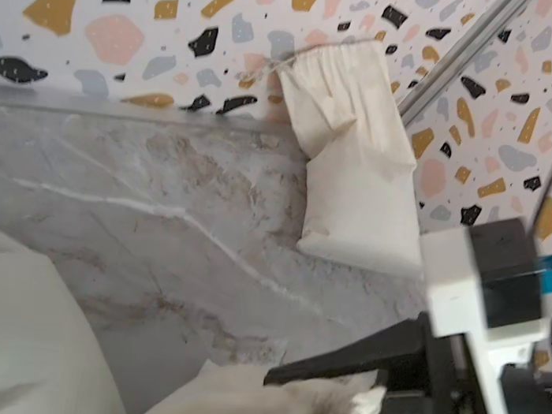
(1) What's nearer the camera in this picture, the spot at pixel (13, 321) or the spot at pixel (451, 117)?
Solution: The spot at pixel (13, 321)
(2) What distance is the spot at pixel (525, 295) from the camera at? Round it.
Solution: 0.18 m
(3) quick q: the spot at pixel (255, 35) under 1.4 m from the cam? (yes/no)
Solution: Yes
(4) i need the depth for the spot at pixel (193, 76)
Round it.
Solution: 0.65 m
